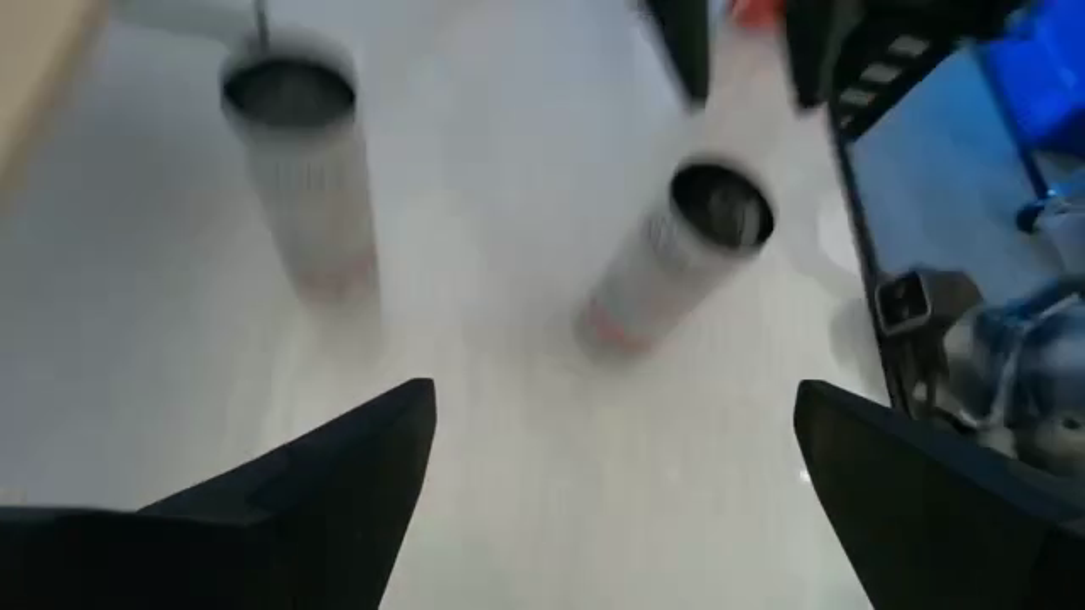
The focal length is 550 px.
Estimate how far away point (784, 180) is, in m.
0.505
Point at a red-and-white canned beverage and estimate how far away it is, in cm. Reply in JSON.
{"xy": [702, 231], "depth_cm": 25.3}
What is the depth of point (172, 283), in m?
0.340
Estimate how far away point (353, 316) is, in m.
0.360
